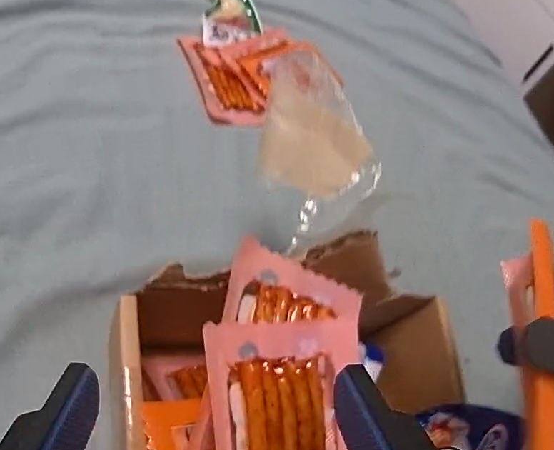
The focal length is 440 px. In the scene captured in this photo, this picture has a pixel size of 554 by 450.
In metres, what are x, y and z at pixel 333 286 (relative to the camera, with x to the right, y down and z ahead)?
(0.024, 0.026, 0.186)

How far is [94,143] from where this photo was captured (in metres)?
0.281

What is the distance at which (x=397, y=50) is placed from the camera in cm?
51.7

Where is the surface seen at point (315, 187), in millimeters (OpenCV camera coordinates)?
(17, -17, 199)

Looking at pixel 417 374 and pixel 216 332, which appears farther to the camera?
pixel 417 374

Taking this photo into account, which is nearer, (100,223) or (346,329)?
(346,329)

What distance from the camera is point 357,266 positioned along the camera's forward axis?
0.207 metres

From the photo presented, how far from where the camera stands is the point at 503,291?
371 mm

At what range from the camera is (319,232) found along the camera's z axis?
0.193 m

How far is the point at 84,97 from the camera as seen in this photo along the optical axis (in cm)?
30.0

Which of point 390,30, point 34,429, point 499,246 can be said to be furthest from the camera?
point 390,30

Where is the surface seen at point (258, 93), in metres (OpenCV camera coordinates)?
(-0.014, -0.113, 0.370)

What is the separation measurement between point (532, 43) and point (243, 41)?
3.581 feet

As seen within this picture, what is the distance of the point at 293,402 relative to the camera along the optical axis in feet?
0.493

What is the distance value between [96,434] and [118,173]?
0.165m

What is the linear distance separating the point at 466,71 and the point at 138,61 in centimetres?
47.0

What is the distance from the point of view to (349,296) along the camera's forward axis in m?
0.188

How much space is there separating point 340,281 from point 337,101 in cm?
8.6

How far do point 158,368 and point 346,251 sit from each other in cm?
11.4

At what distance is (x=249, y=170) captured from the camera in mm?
322

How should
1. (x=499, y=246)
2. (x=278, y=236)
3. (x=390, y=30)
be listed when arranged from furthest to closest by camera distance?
1. (x=390, y=30)
2. (x=499, y=246)
3. (x=278, y=236)

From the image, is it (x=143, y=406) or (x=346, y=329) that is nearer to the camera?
(x=143, y=406)

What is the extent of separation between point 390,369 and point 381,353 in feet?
0.040
